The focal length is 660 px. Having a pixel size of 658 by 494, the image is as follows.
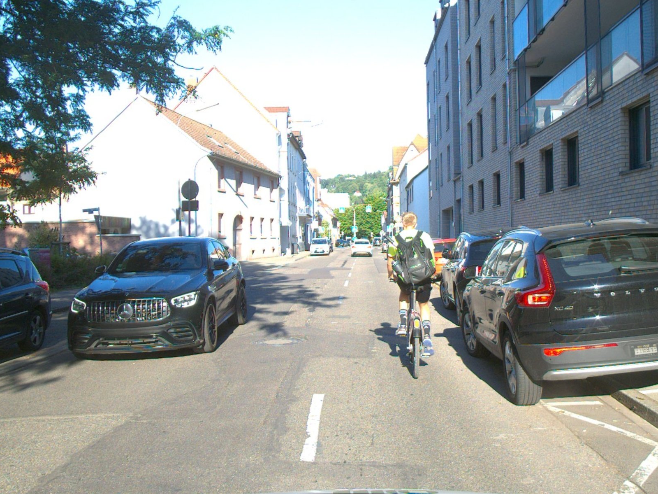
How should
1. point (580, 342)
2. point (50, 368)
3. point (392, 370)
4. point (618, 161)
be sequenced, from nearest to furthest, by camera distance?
point (580, 342) → point (392, 370) → point (50, 368) → point (618, 161)

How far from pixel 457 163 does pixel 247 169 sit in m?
18.6

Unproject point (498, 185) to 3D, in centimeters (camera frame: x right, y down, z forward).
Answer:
(675, -234, 2629)

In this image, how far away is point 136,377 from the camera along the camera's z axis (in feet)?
25.8

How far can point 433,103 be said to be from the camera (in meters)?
46.6

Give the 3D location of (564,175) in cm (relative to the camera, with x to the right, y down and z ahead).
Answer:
(620, -179, 1725)

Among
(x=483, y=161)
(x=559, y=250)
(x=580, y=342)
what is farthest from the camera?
(x=483, y=161)

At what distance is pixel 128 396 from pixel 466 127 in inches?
1095

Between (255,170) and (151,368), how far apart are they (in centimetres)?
4384

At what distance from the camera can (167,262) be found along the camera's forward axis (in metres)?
11.6

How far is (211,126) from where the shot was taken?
2232 inches

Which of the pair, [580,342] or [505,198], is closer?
[580,342]

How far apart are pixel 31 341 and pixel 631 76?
1162cm

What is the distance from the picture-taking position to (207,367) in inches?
325

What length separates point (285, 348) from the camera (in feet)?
31.4

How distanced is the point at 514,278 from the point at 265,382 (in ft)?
9.44

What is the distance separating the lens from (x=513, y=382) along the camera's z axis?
22.1 feet

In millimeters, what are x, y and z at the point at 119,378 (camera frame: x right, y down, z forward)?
(-2456, 1469, 7887)

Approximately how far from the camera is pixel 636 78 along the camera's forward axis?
41.2ft

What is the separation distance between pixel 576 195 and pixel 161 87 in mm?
10332

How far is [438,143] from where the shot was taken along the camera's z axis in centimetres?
4386

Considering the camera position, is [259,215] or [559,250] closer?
[559,250]

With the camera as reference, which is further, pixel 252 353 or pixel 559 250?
pixel 252 353
